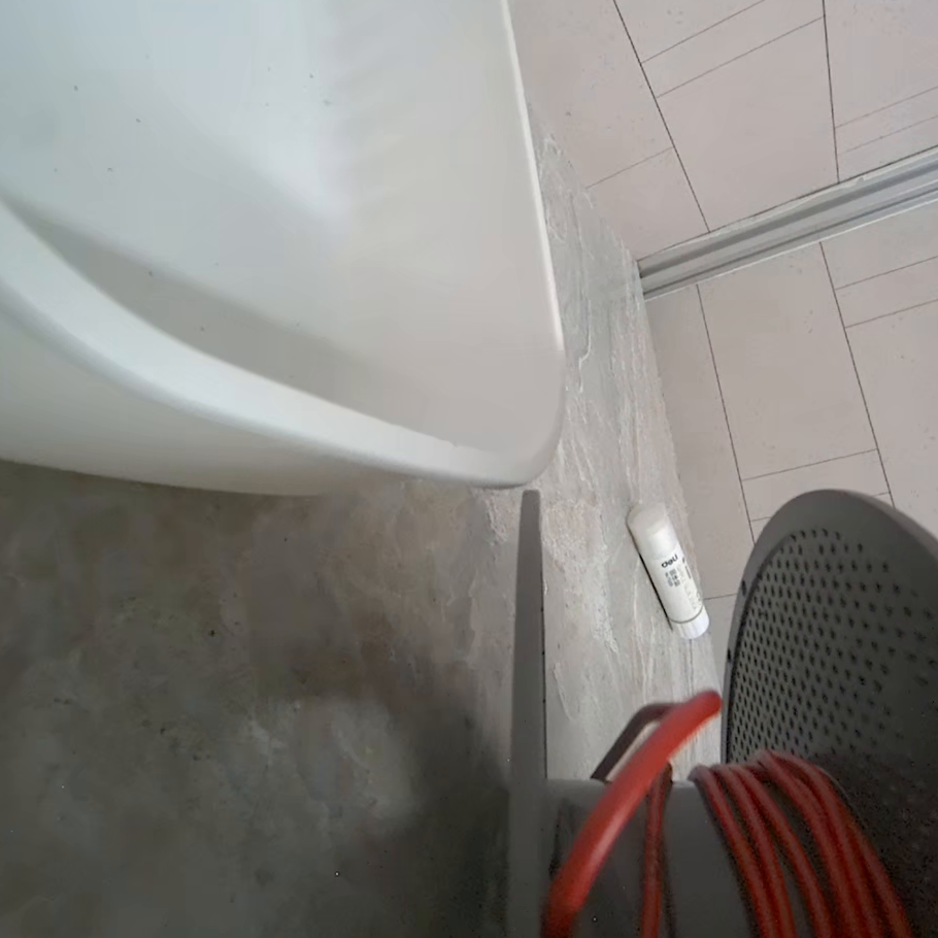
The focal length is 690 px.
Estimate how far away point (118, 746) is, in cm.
12.2
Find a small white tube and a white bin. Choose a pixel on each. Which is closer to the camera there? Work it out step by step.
Small white tube: at (647, 522), depth ≈ 42.7 cm
White bin: at (43, 84), depth ≈ 13.8 cm
Comparison: 13.8 < 42.7
Closer to the camera: white bin
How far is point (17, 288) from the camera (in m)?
0.061
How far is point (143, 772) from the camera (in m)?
0.125
